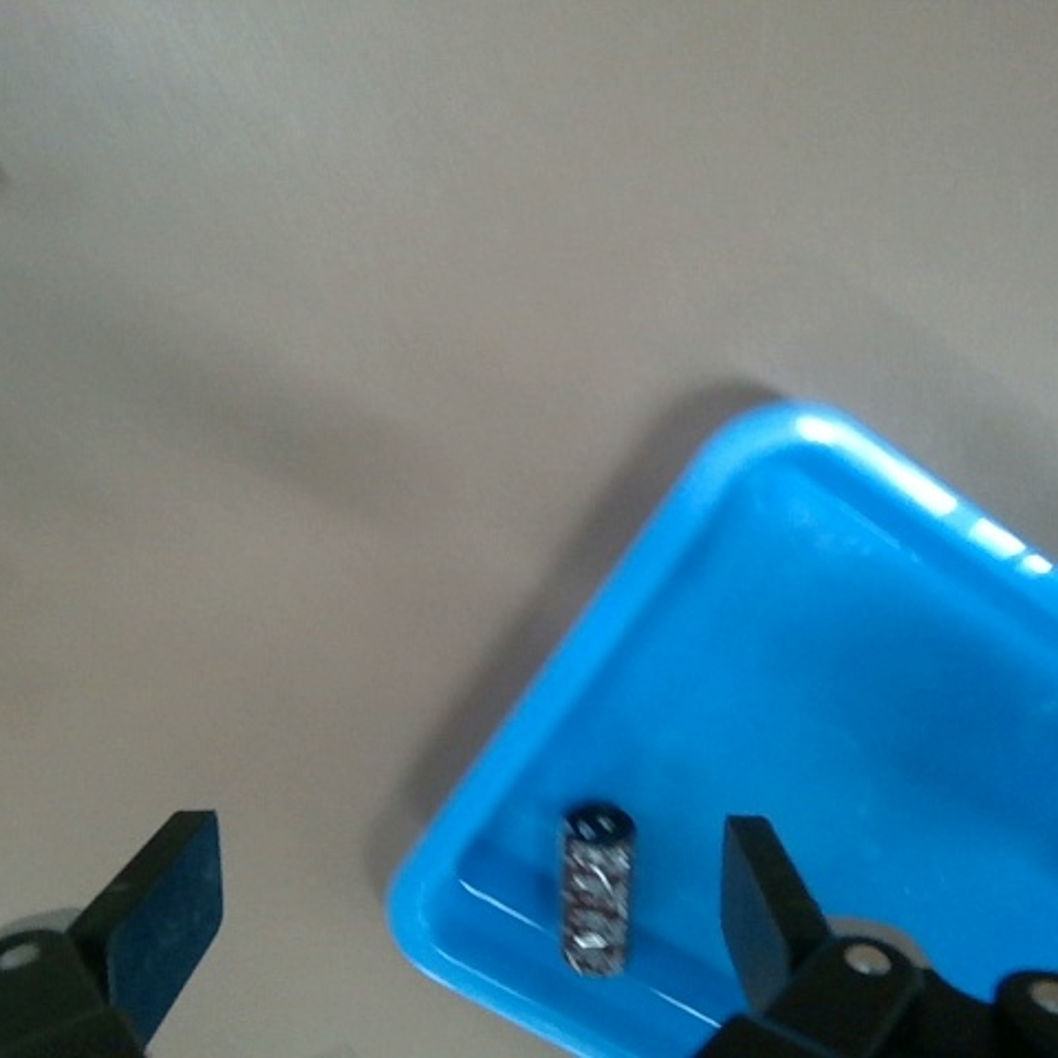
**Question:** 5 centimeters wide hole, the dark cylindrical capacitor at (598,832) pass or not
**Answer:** Yes

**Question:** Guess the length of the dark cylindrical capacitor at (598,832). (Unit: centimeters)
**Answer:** My estimate is 6.7 centimeters.

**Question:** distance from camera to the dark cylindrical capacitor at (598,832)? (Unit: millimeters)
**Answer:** Close to 328 millimeters.

